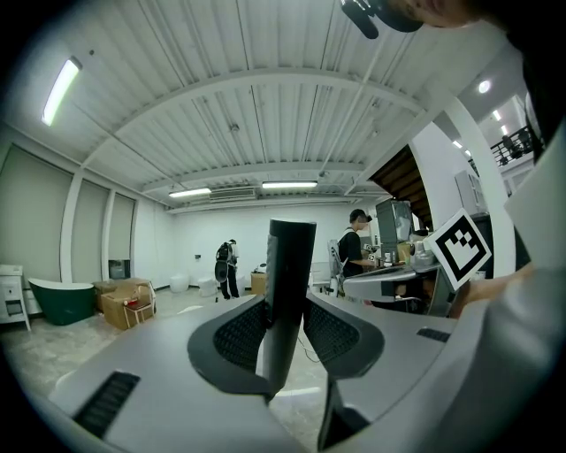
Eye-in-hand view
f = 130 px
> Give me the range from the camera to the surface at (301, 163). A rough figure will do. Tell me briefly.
It's 2.6 metres away.
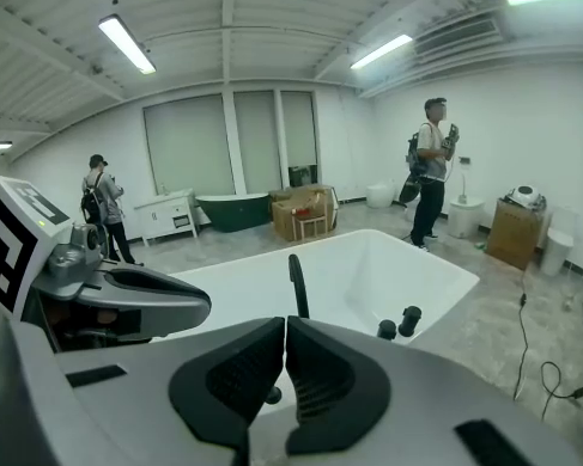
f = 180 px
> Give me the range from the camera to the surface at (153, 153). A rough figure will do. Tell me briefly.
It's 2.8 metres away.
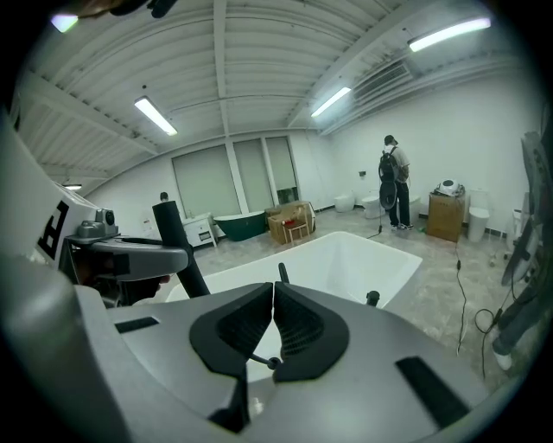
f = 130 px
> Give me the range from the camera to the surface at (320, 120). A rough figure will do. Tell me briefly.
It's 3.4 metres away.
